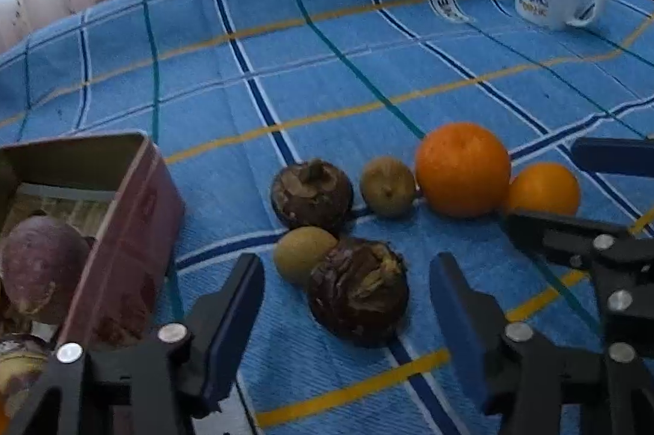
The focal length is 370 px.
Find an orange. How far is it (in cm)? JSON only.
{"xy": [461, 160], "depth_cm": 15.6}
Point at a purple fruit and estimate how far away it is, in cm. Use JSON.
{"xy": [43, 255], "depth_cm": 10.7}
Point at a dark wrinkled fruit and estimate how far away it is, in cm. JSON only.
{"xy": [357, 287], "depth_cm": 11.8}
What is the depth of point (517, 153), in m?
0.201
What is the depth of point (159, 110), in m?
0.252
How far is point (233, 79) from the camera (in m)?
0.274
